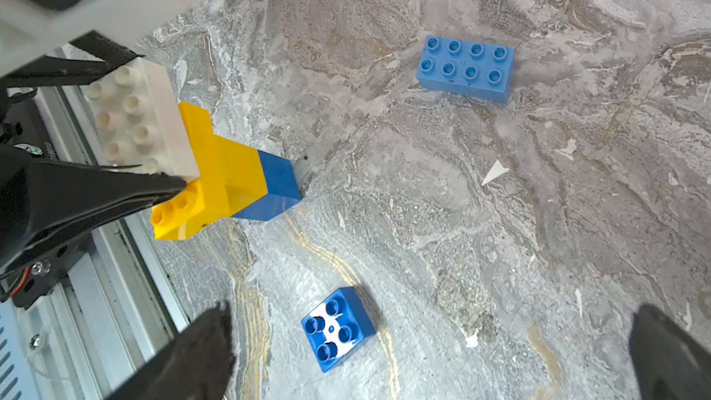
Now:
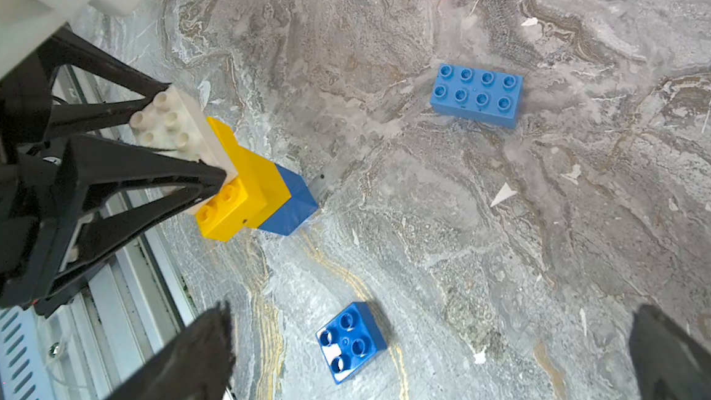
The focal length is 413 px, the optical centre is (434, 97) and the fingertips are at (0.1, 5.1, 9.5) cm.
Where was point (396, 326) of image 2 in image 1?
[384, 311]
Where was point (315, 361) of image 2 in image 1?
[302, 348]
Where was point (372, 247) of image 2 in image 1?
[358, 229]
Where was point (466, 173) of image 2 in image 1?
[455, 150]
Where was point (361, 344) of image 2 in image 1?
[347, 331]
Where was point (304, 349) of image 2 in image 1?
[290, 336]
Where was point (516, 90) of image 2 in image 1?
[507, 62]
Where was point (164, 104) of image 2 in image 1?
[127, 82]
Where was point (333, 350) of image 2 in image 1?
[319, 337]
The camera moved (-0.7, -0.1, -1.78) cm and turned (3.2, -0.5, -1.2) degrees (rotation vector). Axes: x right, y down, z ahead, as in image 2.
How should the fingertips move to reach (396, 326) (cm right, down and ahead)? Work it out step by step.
Same point in image 1: (384, 311)
Lens distortion: small, but non-square pixels can throw off triangulation
Depth by eye ≈ 27.8 cm
Right of the camera ≈ -2.6 cm
Down from the camera ≈ 14.4 cm
From the fingertips = (right, down, depth) - fingertips = (-2.6, 14.4, 27.8) - (0.1, 5.1, 9.5) = (-2.7, 9.3, 18.3) cm
Would the fingertips close on that exact spot? no
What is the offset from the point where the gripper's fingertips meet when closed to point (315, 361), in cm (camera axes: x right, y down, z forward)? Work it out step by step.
Same point in image 1: (302, 348)
Lens distortion: small
With the camera's turn undone = (302, 348) rotated by (-3.2, 0.5, 1.2) degrees = (296, 377)
Disparity in x = 296 - 315 = -19 px
Pixels from centre = 296 - 434 = -138 px
Depth = (focal length × move right - pixels from centre × move ahead) / disparity = (413 × (-0.7) - (-138) × (-1.78)) / (-19) = (-289.1 - 245.64) / (-19) = -534.74 / (-19) = 28.1 cm
Right of the camera ≈ -8.1 cm
Down from the camera ≈ 16.8 cm
From the fingertips = (right, down, depth) - fingertips = (-8.1, 16.8, 28.1) - (0.1, 5.1, 9.5) = (-8.2, 11.7, 18.6) cm
Would the fingertips close on that exact spot? no
